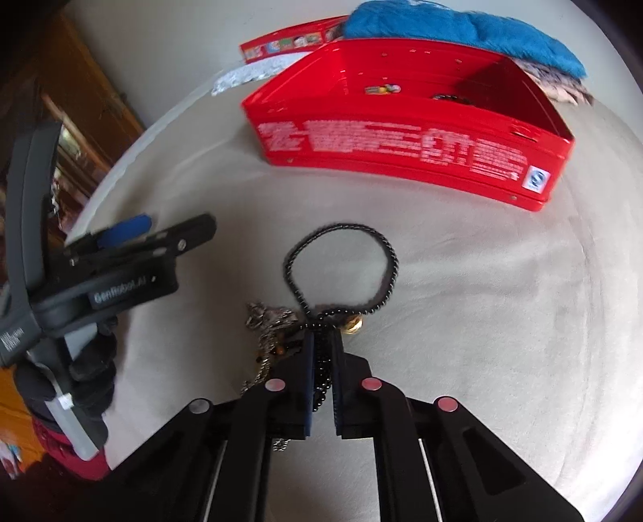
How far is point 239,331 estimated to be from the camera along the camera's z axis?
14.4 centimetres

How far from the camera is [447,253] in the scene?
13.3cm

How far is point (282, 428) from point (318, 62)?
1.142 feet

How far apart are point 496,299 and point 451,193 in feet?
0.26

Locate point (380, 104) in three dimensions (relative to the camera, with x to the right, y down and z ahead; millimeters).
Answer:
(35, -102, 120)

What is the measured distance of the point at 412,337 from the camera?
0.388ft

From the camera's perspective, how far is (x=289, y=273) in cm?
15.3

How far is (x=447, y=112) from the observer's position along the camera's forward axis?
0.345ft

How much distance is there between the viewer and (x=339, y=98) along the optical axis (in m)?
0.13

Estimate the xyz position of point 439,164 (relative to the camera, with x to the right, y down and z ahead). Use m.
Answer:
(0.079, -0.074, 0.141)

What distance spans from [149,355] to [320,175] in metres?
0.20

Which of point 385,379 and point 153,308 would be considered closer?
point 385,379

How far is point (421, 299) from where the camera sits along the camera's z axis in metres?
0.13

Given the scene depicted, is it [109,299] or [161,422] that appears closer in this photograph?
[109,299]

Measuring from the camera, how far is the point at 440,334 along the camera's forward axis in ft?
0.38

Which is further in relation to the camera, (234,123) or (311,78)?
(234,123)

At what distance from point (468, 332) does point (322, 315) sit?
81mm

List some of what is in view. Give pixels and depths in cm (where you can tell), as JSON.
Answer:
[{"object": "small gold bell", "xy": [354, 324], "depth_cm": 12.8}, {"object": "black beaded necklace", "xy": [382, 257]}, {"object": "box", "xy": [402, 149], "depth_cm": 14.4}, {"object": "silver chain", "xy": [267, 321]}]
